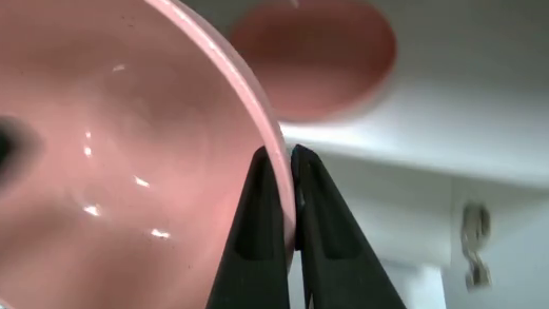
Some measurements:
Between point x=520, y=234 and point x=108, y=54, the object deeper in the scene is point x=520, y=234.
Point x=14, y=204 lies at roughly 14.7 cm from the camera.
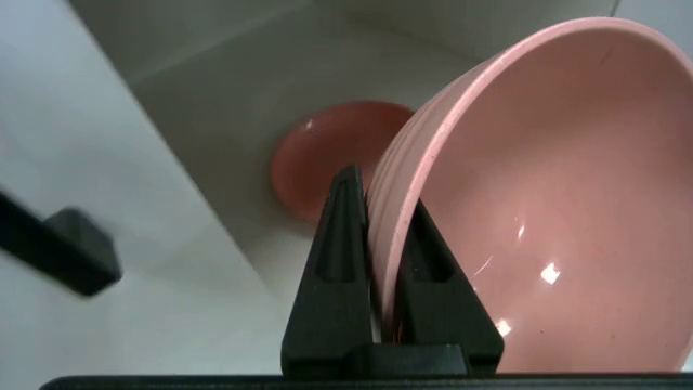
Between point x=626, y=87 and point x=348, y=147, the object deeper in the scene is point x=348, y=147.
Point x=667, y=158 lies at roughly 14.7 cm from the camera.
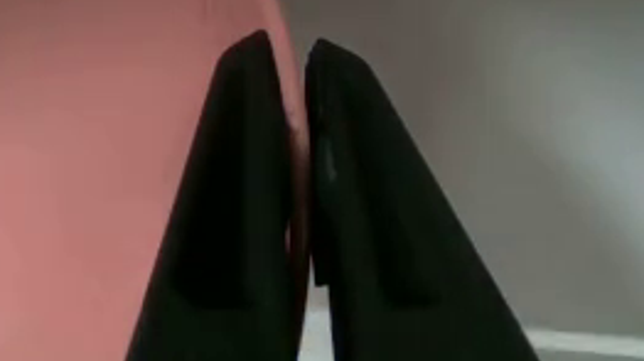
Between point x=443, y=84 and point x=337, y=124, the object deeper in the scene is point x=443, y=84.
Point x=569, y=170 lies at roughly 18.3 cm from the camera.
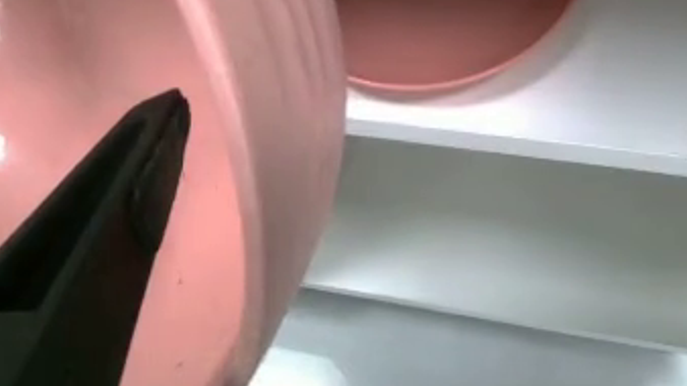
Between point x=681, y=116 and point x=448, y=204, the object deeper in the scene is point x=448, y=204.
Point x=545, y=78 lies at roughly 31.6 cm from the camera.
